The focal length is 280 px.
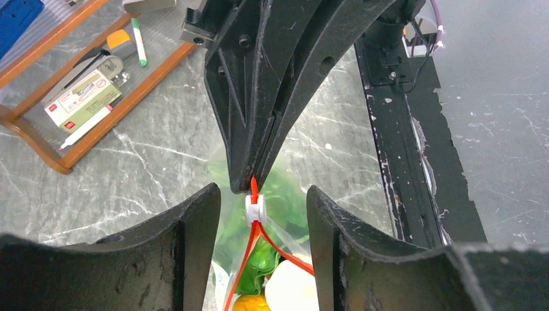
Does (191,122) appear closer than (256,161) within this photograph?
No

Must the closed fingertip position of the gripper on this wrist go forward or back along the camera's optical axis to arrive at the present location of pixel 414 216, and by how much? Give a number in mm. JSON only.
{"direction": "forward", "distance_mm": 246}

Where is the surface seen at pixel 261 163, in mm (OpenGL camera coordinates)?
(-7, -3, -149)

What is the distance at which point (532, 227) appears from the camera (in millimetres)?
372

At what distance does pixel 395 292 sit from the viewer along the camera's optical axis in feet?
0.16

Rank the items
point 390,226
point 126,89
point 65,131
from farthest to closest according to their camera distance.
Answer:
point 126,89, point 65,131, point 390,226

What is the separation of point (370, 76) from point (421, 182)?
0.633 ft

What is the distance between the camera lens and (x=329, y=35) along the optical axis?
0.401 ft

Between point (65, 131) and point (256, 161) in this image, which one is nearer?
point (256, 161)

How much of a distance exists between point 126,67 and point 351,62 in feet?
1.39

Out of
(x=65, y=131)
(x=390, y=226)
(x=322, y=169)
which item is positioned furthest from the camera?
(x=65, y=131)

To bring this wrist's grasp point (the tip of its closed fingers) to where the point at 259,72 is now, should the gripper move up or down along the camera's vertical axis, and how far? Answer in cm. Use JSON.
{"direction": "up", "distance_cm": 5.5}

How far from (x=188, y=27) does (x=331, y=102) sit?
13.85 inches

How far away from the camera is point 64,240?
0.44 metres

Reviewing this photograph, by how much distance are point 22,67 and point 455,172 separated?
2.035 ft

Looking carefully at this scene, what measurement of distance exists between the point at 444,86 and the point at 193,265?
0.50 m

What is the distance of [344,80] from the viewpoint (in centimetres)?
48.8

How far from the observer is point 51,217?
45.7 centimetres

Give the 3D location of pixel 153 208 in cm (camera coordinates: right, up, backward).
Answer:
(-19.1, -8.2, -44.3)

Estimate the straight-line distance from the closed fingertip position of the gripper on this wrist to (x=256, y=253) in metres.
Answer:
0.13

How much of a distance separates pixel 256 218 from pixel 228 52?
0.09 metres

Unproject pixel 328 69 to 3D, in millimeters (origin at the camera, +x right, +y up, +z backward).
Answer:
(27, 43, -137)

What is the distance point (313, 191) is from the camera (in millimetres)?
134

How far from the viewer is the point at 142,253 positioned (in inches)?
2.52

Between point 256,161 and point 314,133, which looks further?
point 314,133

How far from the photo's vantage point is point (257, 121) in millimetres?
137

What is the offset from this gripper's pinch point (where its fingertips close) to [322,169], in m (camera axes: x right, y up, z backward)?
(0.081, -0.001, -0.287)
